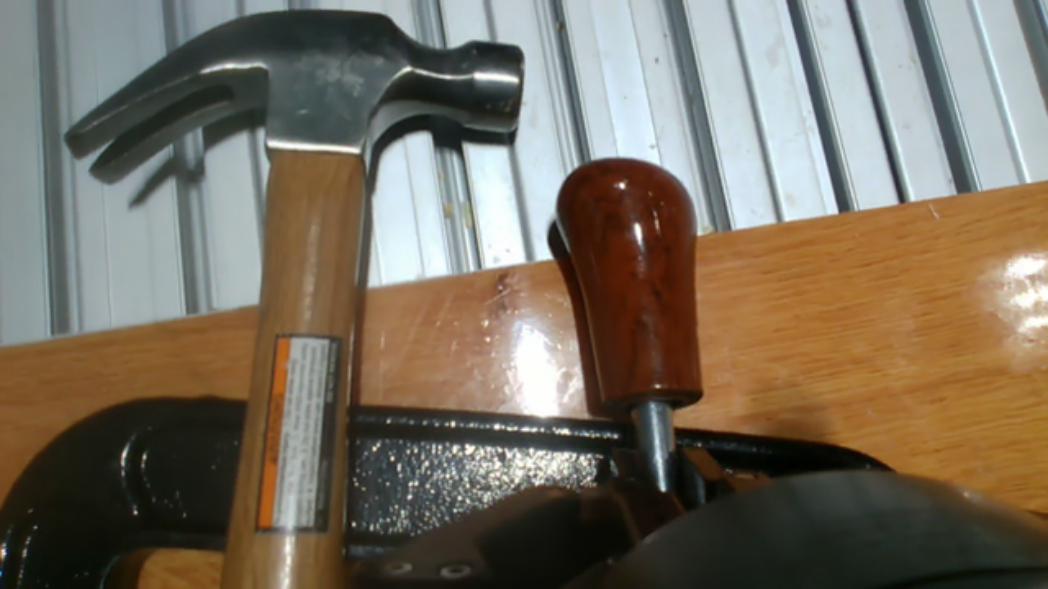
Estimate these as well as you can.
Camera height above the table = 25.0 cm
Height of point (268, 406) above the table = 4.1 cm
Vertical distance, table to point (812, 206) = 0.0 cm
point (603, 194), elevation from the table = 6.6 cm
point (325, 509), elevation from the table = 3.9 cm
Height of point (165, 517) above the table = 1.6 cm
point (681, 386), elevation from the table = 6.4 cm
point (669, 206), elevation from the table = 6.5 cm
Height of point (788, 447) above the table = 3.3 cm
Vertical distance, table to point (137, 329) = 0.0 cm
